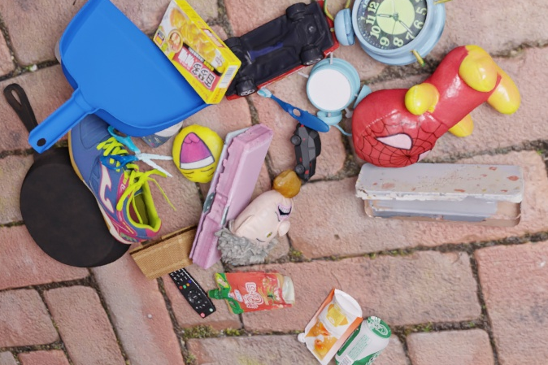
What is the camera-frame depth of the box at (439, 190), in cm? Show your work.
Opposite edges: (355, 190), (523, 195)
Actual size across the view ≈ 23.2 cm
Size in the image = √((523 − 355)² + (195 − 190)²) = 168 px
Focal length ≈ 750 px
Depth = focal length × actual size / size in the image = 750 × 23.2 / 168 = 103.6 cm
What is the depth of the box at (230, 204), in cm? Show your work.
Opposite edges: (253, 125), (204, 268)
Actual size across the view ≈ 23.3 cm
Size in the image = √((253 − 204)² + (268 − 125)²) = 151 px
Depth = focal length × actual size / size in the image = 750 × 23.3 / 151 = 115.7 cm
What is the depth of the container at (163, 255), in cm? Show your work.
Opposite edges: (130, 254), (196, 227)
Actual size across the view ≈ 11.9 cm
Size in the image = √((196 − 130)² + (254 − 227)²) = 71 px
Depth = focal length × actual size / size in the image = 750 × 11.9 / 71 = 125.7 cm
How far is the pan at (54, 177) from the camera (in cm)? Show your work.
Opposite edges: (4, 88), (113, 262)
Actual size across the view ≈ 35.6 cm
Size in the image = √((113 − 4)² + (262 − 88)²) = 205 px
Depth = focal length × actual size / size in the image = 750 × 35.6 / 205 = 130.2 cm
